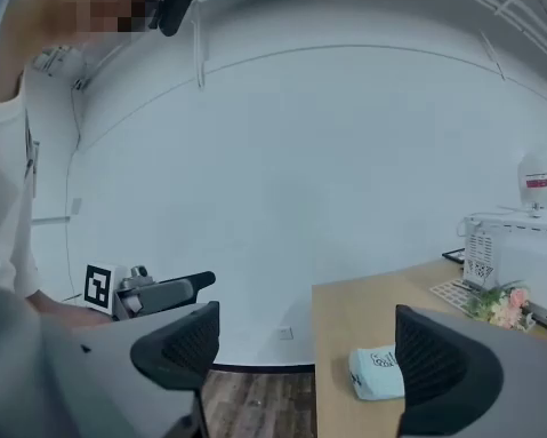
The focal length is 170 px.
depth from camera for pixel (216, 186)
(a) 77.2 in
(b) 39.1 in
b
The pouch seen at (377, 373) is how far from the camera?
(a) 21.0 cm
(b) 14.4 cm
a
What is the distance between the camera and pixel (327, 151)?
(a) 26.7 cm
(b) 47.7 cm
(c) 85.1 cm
c
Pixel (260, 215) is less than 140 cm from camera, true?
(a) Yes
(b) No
a
